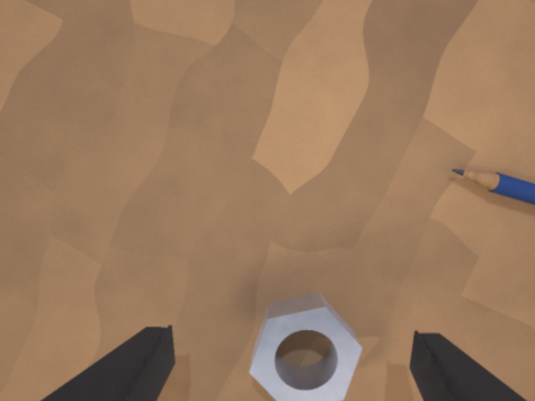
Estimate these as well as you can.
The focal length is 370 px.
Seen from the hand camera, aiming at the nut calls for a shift down.
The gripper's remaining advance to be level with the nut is 1.3 cm.
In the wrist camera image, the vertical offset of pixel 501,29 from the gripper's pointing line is 11.2 cm up.
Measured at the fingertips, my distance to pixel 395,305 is 5.5 cm.
